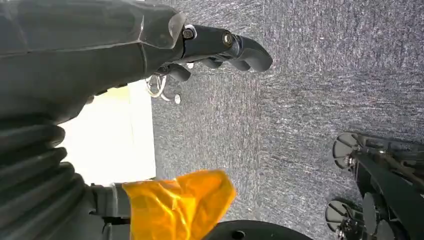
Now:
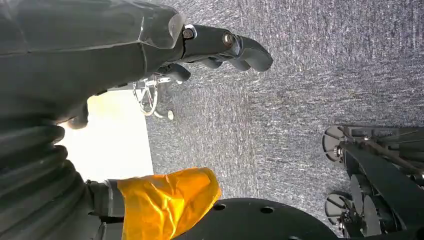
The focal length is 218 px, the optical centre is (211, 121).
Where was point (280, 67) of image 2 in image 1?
[299, 64]
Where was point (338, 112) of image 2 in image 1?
[354, 119]
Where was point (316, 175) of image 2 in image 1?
[321, 179]
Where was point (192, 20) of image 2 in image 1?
[210, 4]
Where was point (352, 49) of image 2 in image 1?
[380, 54]
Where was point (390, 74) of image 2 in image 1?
[419, 86]
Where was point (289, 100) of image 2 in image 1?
[304, 99]
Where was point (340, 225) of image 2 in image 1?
[339, 233]
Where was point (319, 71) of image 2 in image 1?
[340, 73]
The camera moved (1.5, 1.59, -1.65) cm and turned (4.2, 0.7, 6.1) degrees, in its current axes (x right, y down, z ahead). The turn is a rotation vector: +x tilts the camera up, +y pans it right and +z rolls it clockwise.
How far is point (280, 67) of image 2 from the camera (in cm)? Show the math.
Same point in image 1: (299, 64)
Lens distortion: small
Corrected for the turn = (299, 64) rotated by (-4.2, -0.7, -6.1) degrees = (289, 72)
Shift in x = 289 − 280 = 9 px, too small to triangulate
Depth by eye ≈ 53.1 cm
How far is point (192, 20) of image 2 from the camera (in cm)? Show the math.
Same point in image 1: (210, 4)
Lens distortion: small
Corrected for the turn = (210, 4) rotated by (-4.2, -0.7, -6.1) degrees = (196, 25)
Shift in y = 25 − 20 = 5 px, too small to triangulate
Depth by eye ≈ 74.2 cm
